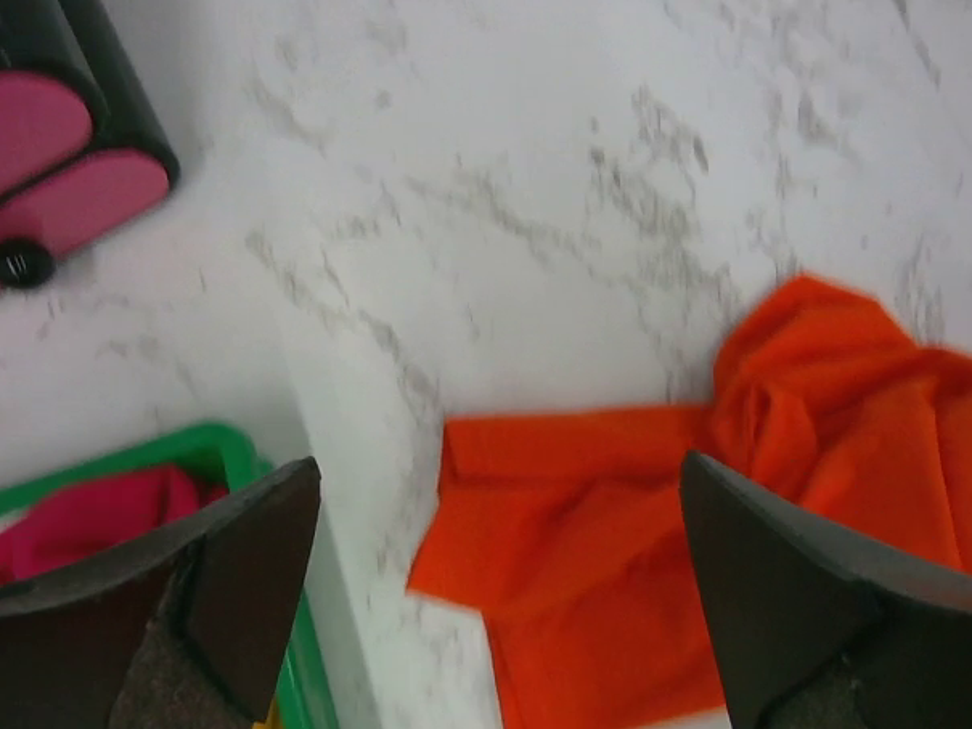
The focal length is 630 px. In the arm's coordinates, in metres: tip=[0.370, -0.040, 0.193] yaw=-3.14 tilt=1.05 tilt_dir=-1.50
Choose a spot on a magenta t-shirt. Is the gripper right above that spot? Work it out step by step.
Magenta t-shirt: at (77, 522)
Going straight down, the gripper lands at: (537, 482)
Error right in the picture: about -0.195 m
Error up in the picture: about -0.018 m
Picture right, in the arm's axes = (cos(yaw), sin(yaw)) = (cos(-3.14), sin(-3.14)) = (-1.000, -0.002)
Picture up, in the arm's axes = (-sin(yaw), cos(yaw)) = (0.002, -1.000)
Move = error right * picture right + error up * picture up = -0.195 * (-1.000, -0.002) + (-0.018) * (0.002, -1.000) = (0.195, 0.018) m
Goal = tip + move = (0.370, -0.040) + (0.195, 0.018) = (0.565, -0.022) m
Distance to move = sqrt(0.195^2 + 0.018^2) = 0.196 m
Lined up (within 0.02 m)? 0.196 >= 0.02, so no
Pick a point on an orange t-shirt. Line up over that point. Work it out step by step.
Orange t-shirt: at (624, 514)
Going straight down, the gripper lands at: (537, 482)
Error right in the picture: about 0.039 m
Error up in the picture: about -0.015 m
Picture right, in the arm's axes = (cos(yaw), sin(yaw)) = (cos(-3.14), sin(-3.14)) = (-1.000, -0.002)
Picture up, in the arm's axes = (-sin(yaw), cos(yaw)) = (0.002, -1.000)
Move = error right * picture right + error up * picture up = 0.039 * (-1.000, -0.002) + (-0.015) * (0.002, -1.000) = (-0.039, 0.015) m
Goal = tip + move = (0.370, -0.040) + (-0.039, 0.015) = (0.331, -0.025) m
Distance to move = sqrt((-0.039)^2 + 0.015^2) = 0.042 m
Lined up before moving (within 0.02 m)? 0.042 >= 0.02, so no
